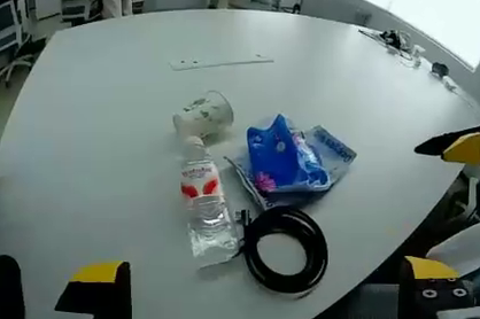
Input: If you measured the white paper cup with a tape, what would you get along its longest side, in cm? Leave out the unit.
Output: 9.1
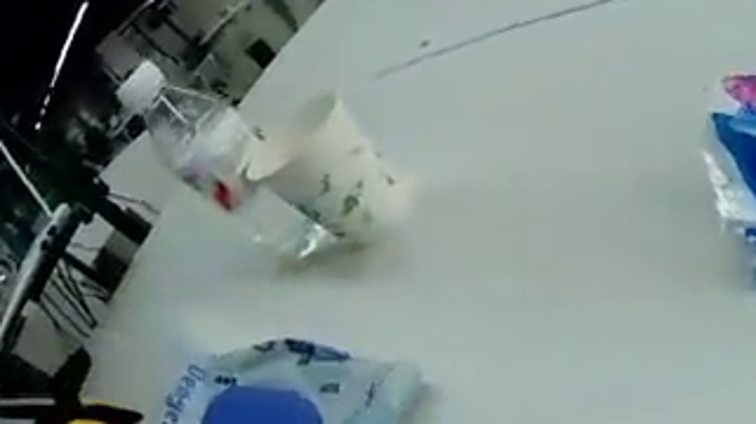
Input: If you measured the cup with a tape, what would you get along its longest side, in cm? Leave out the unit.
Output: 8.8
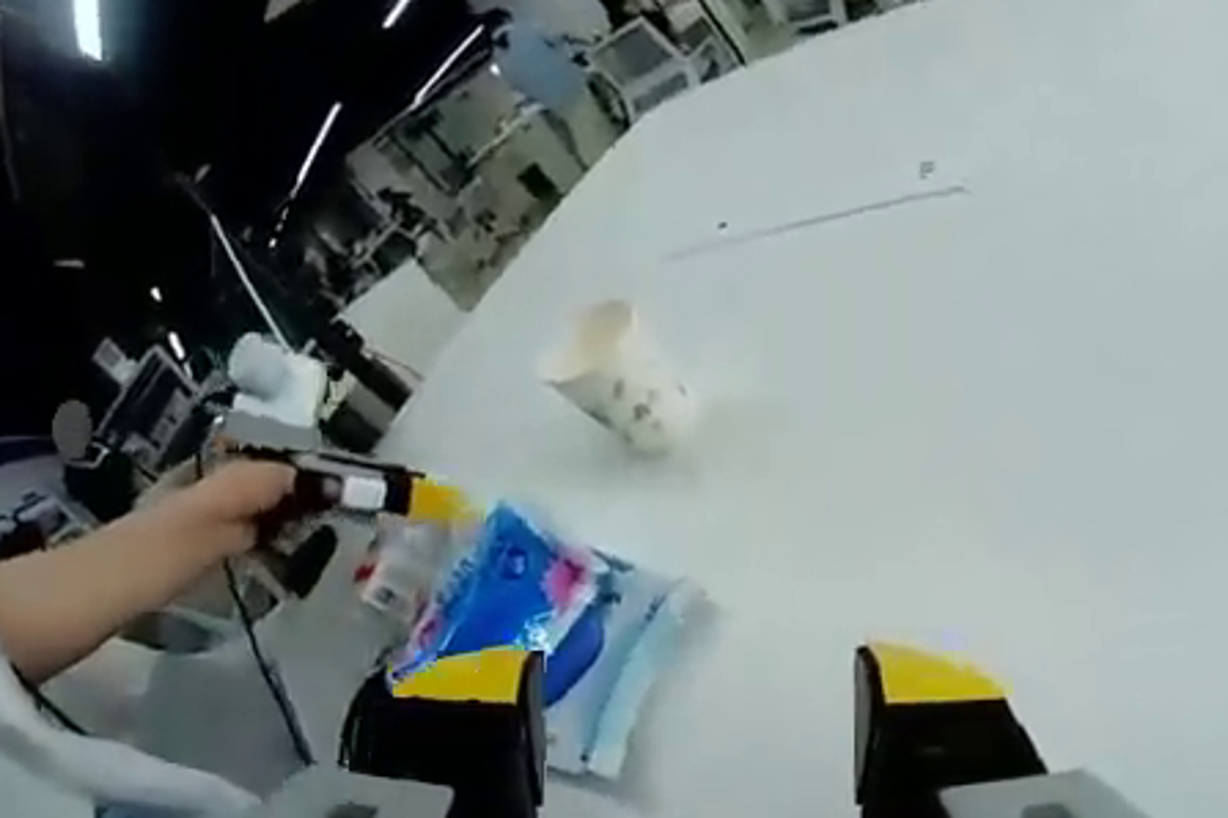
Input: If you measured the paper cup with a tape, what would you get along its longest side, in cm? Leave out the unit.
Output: 9.3
